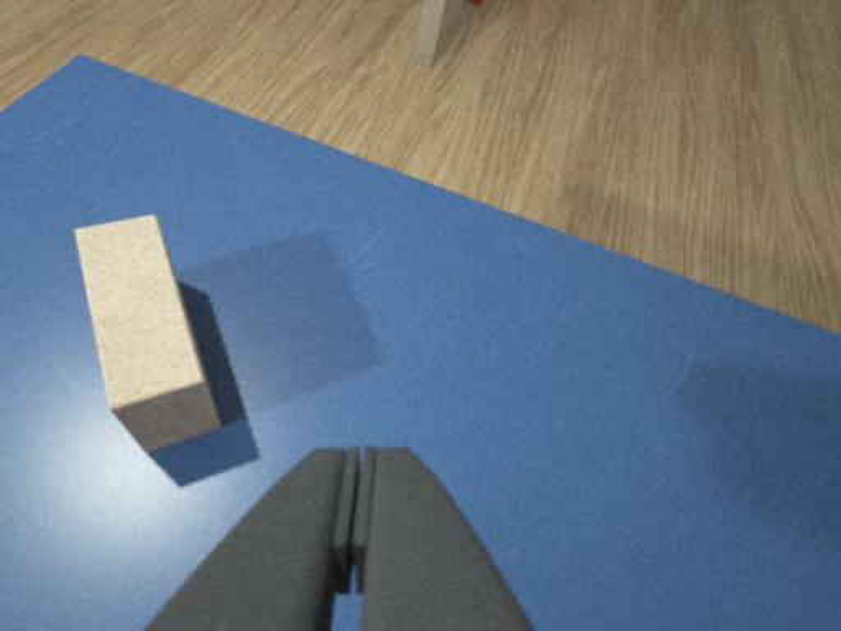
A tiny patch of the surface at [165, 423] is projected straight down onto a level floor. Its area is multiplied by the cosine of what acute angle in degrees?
90
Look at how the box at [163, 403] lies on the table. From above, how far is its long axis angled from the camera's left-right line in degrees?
64
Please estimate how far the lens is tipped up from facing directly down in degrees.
34
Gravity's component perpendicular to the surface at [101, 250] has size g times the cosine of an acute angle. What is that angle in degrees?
0
